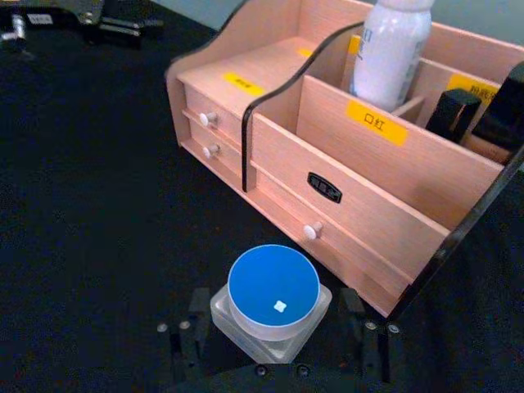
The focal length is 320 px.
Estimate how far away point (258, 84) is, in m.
0.301
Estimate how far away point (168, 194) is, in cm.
31.4
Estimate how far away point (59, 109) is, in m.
0.416
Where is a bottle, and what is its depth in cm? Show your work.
Position in the image: (397, 26)
Edge pixels: (362, 37), (419, 58)
Span in pixels = sqrt((419 - 362)^2 + (58 - 37)^2) = 61 px
Real span ≈ 4.2 cm
Depth = focal length * real span / span in pixels = 320 * 4.2 / 61 = 22.0 cm
